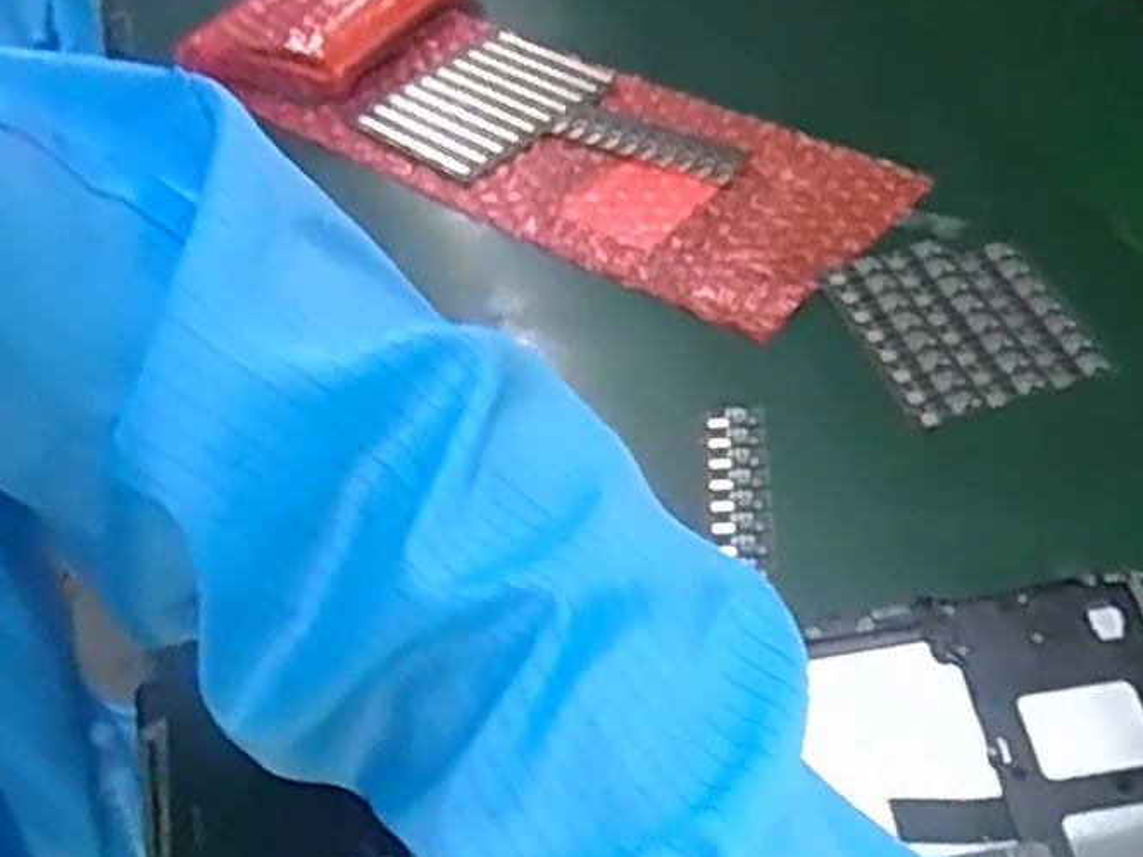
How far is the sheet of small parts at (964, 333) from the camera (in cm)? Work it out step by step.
Edge pixels: (822, 288), (1109, 370)
Physical size ≈ 11.1 cm
Size in the image = sqrt((1109 - 822)^2 + (370 - 288)^2) = 298 px
Focal length ≈ 1250 px
Depth = focal length * physical size / size in the image = 1250 * 11.1 / 298 = 46.6 cm
